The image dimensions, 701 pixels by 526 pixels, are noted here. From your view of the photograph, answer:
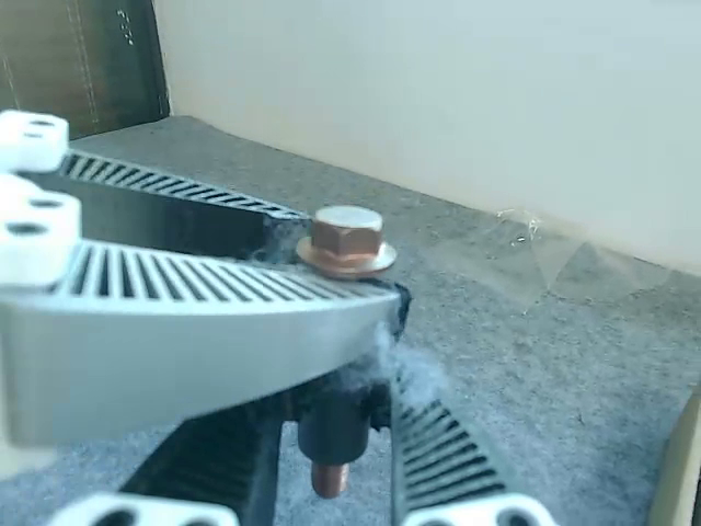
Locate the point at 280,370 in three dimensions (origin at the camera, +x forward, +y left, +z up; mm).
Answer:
(80, 13, -17)

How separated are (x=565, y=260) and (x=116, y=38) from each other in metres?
0.649

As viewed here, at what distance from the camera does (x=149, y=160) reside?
0.618 metres

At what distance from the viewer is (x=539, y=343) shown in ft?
1.105

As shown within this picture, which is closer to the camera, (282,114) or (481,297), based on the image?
(481,297)

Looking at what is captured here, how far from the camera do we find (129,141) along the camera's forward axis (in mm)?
675

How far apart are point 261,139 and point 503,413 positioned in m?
0.504

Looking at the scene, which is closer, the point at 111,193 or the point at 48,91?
the point at 111,193

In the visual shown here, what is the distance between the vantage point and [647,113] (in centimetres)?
39.1

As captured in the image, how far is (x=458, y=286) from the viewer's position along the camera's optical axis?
1.293 feet

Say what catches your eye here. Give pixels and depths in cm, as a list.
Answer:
- black sleeve [331,421]: 11.7 cm

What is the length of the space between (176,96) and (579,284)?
0.614 meters

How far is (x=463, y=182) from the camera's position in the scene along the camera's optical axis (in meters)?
0.508

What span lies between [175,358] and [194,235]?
65 millimetres

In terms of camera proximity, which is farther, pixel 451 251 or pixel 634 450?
pixel 451 251

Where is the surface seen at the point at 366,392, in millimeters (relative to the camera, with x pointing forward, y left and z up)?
(114, -1, -30)

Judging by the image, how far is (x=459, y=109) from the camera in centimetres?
47.9

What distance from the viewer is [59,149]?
107 mm
